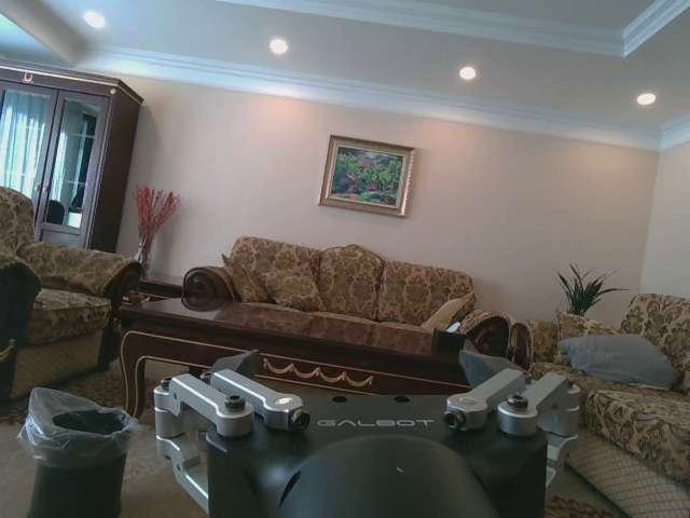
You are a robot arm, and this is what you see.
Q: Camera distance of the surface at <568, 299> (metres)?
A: 3.74
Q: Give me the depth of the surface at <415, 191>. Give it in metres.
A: 3.82
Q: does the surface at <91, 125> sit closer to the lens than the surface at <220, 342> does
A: no
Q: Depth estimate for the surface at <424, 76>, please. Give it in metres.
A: 3.54
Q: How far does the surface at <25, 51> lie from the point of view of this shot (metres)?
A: 3.81
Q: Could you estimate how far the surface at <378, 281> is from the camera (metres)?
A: 3.53
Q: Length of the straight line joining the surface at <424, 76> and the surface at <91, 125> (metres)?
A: 2.85
